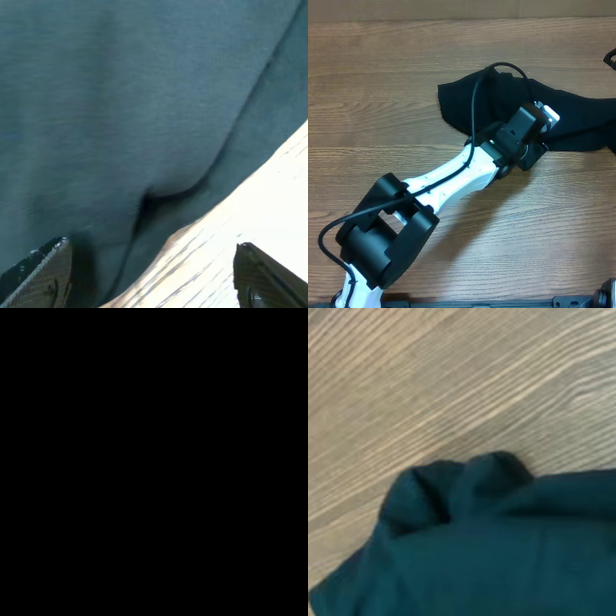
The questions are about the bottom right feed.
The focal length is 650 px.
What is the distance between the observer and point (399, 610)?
419 mm

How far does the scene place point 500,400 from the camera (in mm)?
437

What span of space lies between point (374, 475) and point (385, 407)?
0.169 feet

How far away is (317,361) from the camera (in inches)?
22.33

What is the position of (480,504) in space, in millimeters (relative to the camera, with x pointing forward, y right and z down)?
(406, 13, 27)

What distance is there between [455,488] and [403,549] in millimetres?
50

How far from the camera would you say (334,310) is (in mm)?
556

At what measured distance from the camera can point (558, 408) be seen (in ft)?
1.332

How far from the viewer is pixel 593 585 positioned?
34.0 cm

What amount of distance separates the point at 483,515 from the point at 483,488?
0.72 inches

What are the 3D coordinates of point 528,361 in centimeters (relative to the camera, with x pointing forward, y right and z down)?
(42.5, 4.4, -6.4)

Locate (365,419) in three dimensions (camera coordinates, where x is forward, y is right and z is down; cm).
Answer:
(52.4, -7.1, -3.1)

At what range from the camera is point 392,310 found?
512 mm

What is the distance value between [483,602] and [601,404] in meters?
0.137

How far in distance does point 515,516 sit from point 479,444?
0.254ft

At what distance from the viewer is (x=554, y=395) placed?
409 mm

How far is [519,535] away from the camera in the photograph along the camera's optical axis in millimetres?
370
